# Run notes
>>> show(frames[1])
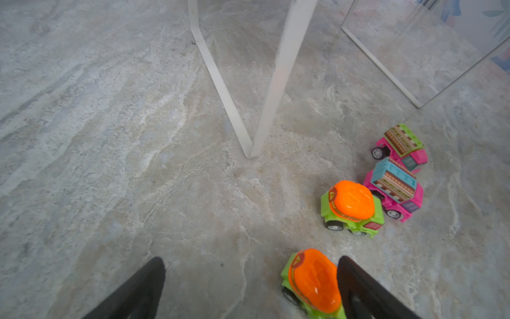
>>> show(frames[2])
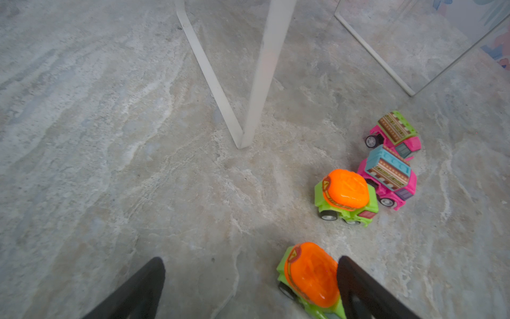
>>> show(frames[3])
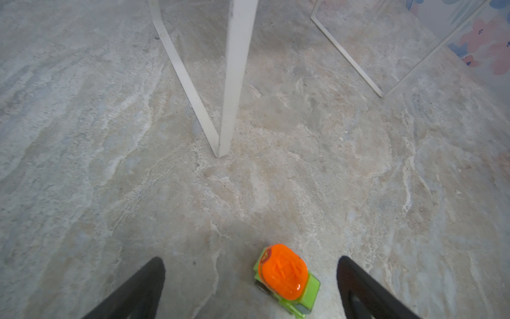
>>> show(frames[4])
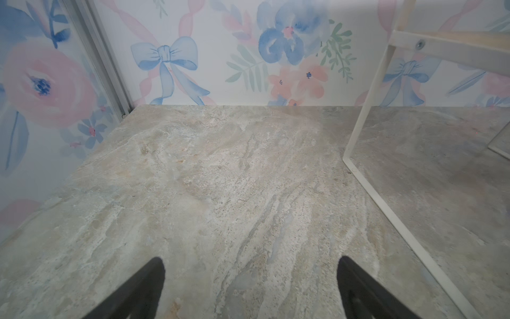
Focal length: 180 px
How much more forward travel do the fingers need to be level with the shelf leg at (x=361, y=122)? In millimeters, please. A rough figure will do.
187 mm
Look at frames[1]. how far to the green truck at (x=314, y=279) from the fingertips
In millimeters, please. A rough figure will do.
39 mm
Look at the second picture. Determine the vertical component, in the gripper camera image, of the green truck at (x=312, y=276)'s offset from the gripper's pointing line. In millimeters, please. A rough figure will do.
down by 8 mm
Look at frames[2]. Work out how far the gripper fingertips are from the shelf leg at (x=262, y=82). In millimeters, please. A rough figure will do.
95 mm
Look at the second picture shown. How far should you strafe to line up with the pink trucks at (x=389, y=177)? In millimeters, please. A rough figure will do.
right by 117 mm
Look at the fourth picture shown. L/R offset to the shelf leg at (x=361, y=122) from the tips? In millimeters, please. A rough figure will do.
right by 158 mm
